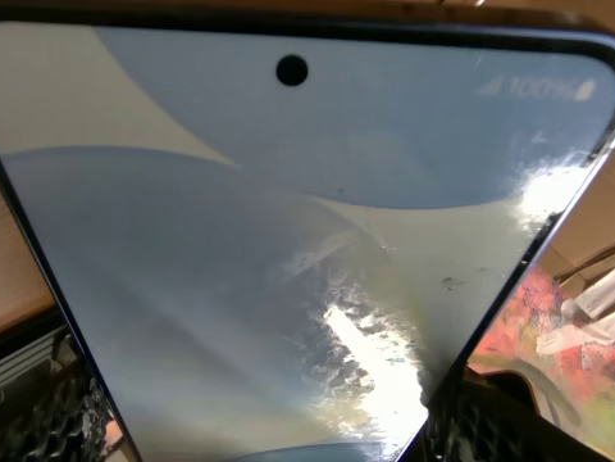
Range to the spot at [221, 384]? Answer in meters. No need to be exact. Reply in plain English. The spot at [221, 384] sits 0.09m from the camera.
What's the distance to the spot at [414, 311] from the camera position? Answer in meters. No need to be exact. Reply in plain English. From where the picture was taken, the spot at [414, 311] is about 0.07m away.
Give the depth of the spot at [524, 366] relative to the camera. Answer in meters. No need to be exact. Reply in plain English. In camera coordinates, the spot at [524, 366] has a depth of 1.03m.
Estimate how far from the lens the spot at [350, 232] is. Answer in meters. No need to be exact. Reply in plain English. The picture puts the spot at [350, 232] at a depth of 0.06m.
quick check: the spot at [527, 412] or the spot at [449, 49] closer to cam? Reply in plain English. The spot at [527, 412] and the spot at [449, 49] differ in depth, and the closer of them is the spot at [449, 49].
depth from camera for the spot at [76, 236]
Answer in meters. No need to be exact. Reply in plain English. From the viewpoint of this photo, the spot at [76, 236] is 0.06m away.
